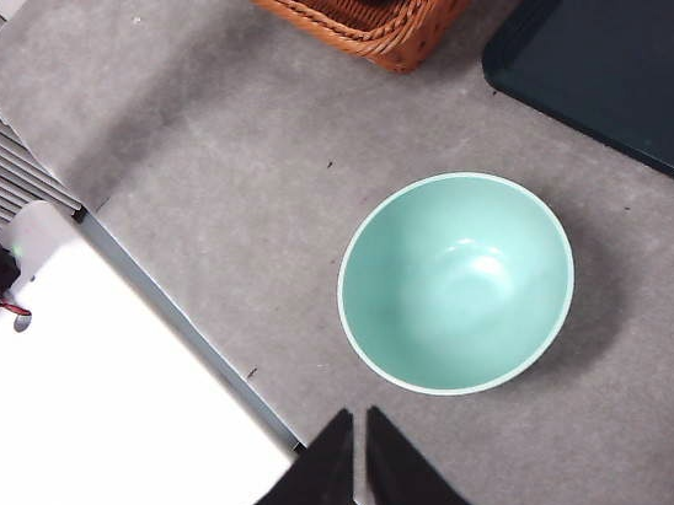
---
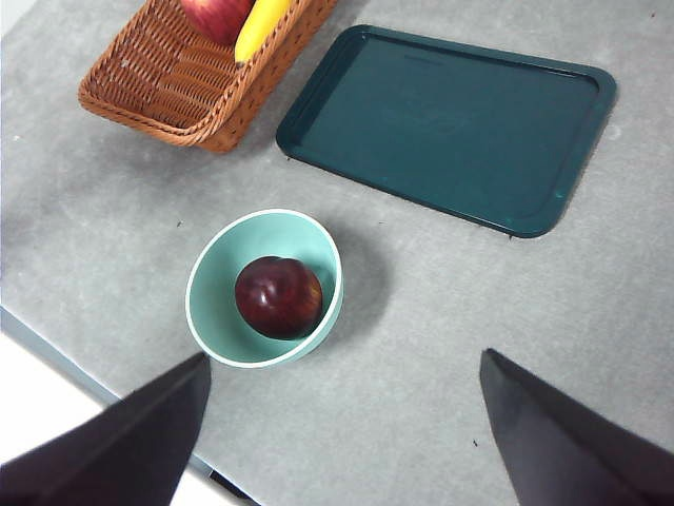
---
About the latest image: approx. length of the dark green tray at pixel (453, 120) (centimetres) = 27
